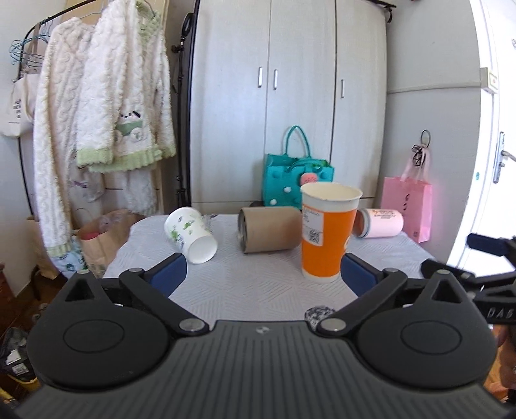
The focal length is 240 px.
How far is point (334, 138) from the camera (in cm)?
116.5
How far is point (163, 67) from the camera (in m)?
0.831
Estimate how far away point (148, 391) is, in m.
0.033
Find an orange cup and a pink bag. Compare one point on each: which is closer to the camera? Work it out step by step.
Orange cup: pixel (330, 204), depth ≈ 28.0 cm
Pink bag: pixel (405, 194), depth ≈ 98.4 cm
Depths: 28.0 < 98.4
Closer to the camera: orange cup
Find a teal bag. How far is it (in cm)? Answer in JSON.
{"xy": [283, 170], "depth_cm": 95.3}
